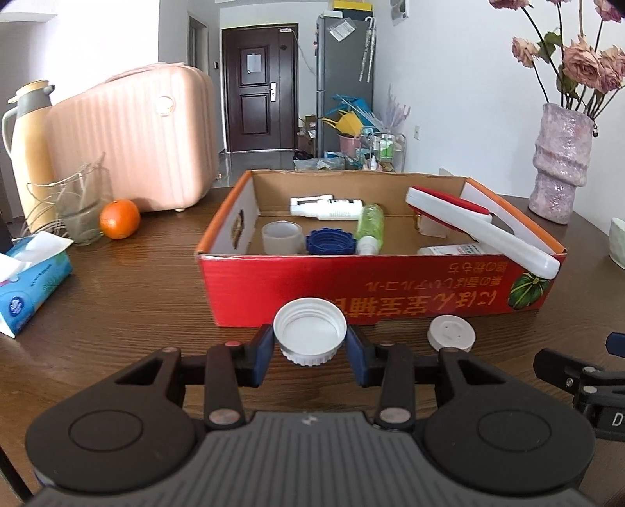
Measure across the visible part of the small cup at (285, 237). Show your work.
True size ≈ 4.6 cm
Endpoints: (262, 237), (304, 237)
Size in the image = 304 - 262 = 42 px
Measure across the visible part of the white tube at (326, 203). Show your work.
True size ≈ 3.7 cm
Endpoints: (326, 194), (326, 220)
Size in the image = 220 - 194 = 26 px
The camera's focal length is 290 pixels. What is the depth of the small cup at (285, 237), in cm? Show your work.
Depth = focal length * true size / size in the image = 290 * 4.6 / 42 = 31.8 cm
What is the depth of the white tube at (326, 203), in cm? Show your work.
Depth = focal length * true size / size in the image = 290 * 3.7 / 26 = 41.3 cm
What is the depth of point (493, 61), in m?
0.785
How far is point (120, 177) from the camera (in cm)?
38.1
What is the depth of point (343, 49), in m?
2.316
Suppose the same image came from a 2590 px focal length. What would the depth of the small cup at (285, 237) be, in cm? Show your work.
Depth = focal length * true size / size in the image = 2590 * 4.6 / 42 = 283.7 cm
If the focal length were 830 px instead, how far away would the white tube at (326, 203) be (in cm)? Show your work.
Depth = focal length * true size / size in the image = 830 * 3.7 / 26 = 118.1 cm
